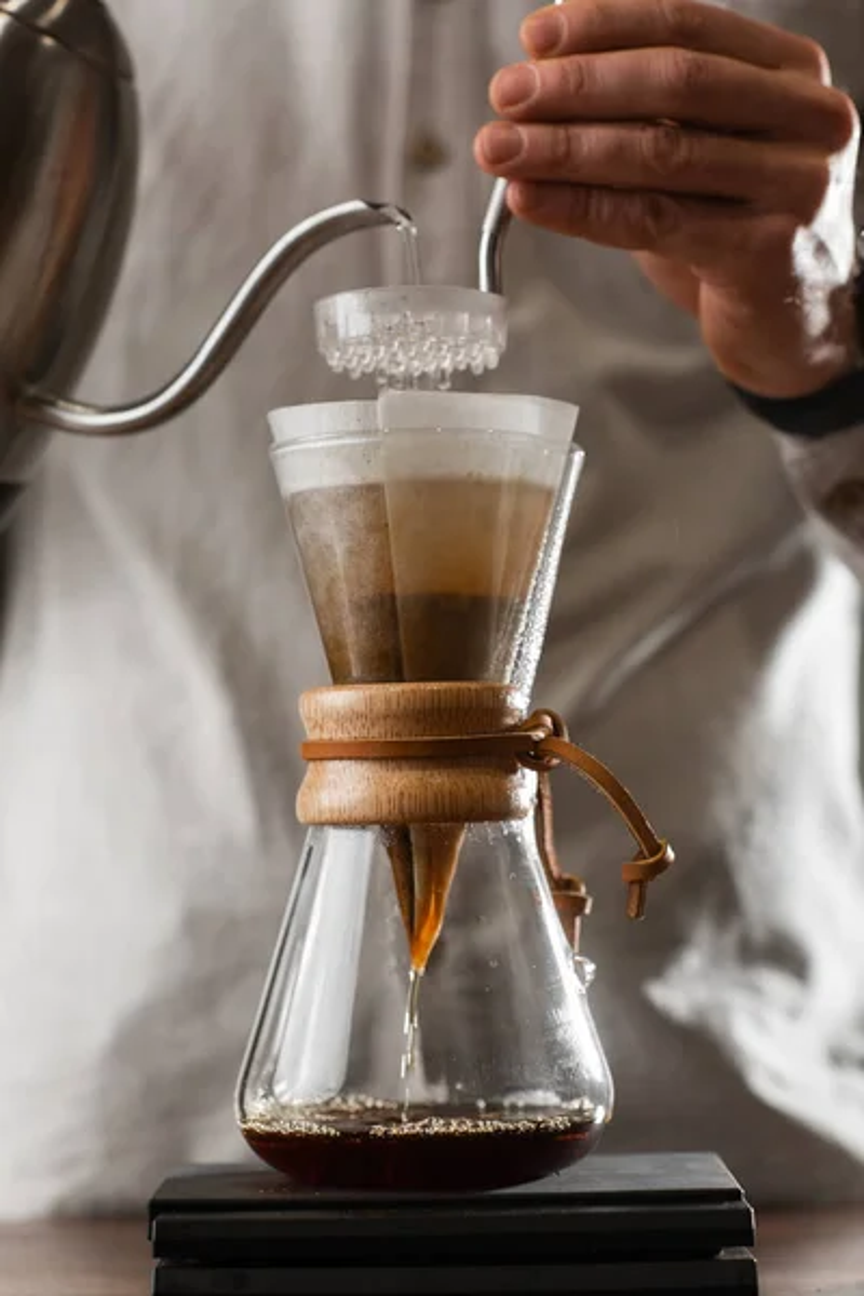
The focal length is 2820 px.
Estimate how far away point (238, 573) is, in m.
1.06
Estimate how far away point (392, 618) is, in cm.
77.4
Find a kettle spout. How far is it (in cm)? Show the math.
Pixel: (219, 331)
Edge pixels: (55, 430), (392, 206)
Size in pixels = √((392 - 55)² + (430 - 206)²) = 405 px
Actual size ≈ 12.3 cm
Depth = focal length × actual size / size in pixels = 2820 × 12.3 / 405 = 85.6 cm
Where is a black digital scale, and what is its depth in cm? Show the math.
Pixel: (461, 1236)
Edge pixels: (154, 1240), (750, 1227)
Size in pixels = √((750 - 154)² + (1240 - 1227)²) = 596 px
Actual size ≈ 15.4 cm
Depth = focal length × actual size / size in pixels = 2820 × 15.4 / 596 = 72.9 cm
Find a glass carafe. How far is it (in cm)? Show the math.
Pixel: (433, 903)
Edge pixels: (420, 1189), (433, 398)
Size in pixels = √((433 - 420)² + (1189 - 398)²) = 791 px
Actual size ≈ 21.4 cm
Depth = focal length × actual size / size in pixels = 2820 × 21.4 / 791 = 76.3 cm
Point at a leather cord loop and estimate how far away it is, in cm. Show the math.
Pixel: (538, 759)
Edge pixels: (305, 741), (672, 854)
Size in pixels = √((672 - 305)² + (854 - 741)²) = 384 px
Actual size ≈ 10.4 cm
Depth = focal length × actual size / size in pixels = 2820 × 10.4 / 384 = 76.4 cm
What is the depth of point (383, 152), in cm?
108.1
